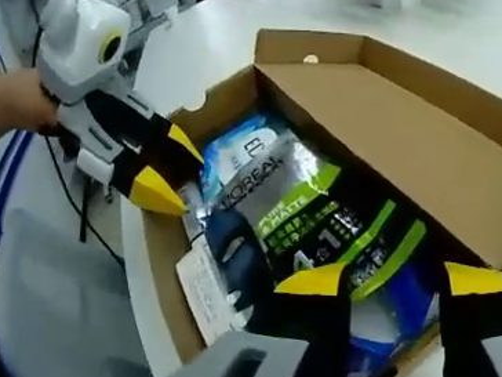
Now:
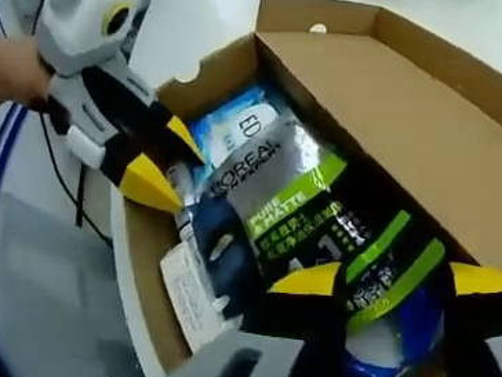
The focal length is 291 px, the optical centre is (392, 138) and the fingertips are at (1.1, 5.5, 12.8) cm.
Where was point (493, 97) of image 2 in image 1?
[471, 108]
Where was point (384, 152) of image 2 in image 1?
[373, 158]
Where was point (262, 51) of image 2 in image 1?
[262, 82]
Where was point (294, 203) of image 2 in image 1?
[297, 205]
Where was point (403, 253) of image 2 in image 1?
[392, 235]
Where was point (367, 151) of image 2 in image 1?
[359, 156]
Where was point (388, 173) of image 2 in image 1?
[379, 173]
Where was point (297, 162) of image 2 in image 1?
[297, 172]
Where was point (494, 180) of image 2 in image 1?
[472, 176]
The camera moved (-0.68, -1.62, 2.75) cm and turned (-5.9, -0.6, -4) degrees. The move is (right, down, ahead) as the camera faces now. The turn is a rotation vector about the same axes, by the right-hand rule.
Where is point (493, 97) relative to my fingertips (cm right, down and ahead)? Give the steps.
In image 1: (471, 108)
Lens distortion: too large to triangulate
Estimated depth ≈ 25.0 cm
Right of the camera ≈ 9.1 cm
Down from the camera ≈ -3.7 cm
From the fingertips = (right, down, depth) - fingertips = (9.1, -3.7, 25.0) - (1.1, 5.5, 12.8) = (8.0, -9.2, 12.2) cm
Would the fingertips close on that exact spot? no
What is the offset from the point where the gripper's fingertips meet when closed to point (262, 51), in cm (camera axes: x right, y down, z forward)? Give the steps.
In image 1: (262, 82)
Lens distortion: too large to triangulate
Estimated depth ≈ 24.0 cm
Right of the camera ≈ -11.9 cm
Down from the camera ≈ -8.0 cm
From the fingertips = (right, down, depth) - fingertips = (-11.9, -8.0, 24.0) - (1.1, 5.5, 12.8) = (-13.0, -13.5, 11.2) cm
Would the fingertips close on that exact spot? no
